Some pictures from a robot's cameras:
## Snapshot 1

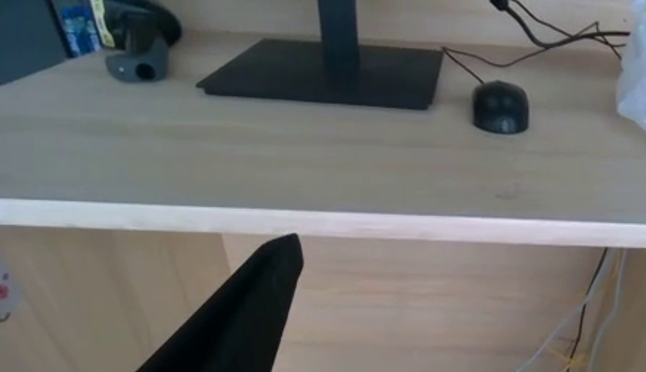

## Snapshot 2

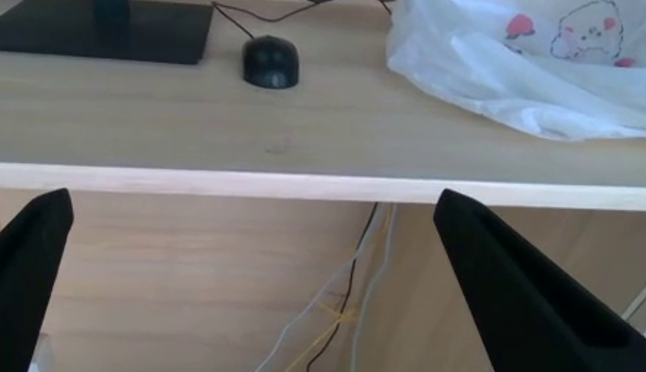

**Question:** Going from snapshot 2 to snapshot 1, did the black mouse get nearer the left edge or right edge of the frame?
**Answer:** right edge

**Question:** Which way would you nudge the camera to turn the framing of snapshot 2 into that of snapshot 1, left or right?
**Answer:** left

